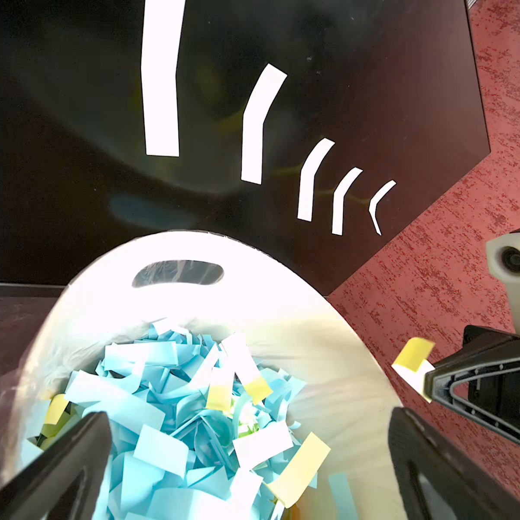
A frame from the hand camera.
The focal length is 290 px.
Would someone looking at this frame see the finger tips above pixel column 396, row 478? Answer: Yes.
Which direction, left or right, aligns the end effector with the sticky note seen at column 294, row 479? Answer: The answer is right.
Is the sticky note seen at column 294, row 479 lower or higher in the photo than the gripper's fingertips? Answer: The sticky note seen at column 294, row 479 is lower in the photo.
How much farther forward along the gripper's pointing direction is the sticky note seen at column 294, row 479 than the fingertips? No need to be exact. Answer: That'd be 6 centimetres.
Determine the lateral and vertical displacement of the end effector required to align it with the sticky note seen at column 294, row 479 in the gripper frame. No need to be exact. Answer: Move 3 centimetres right and 15 centimetres down.
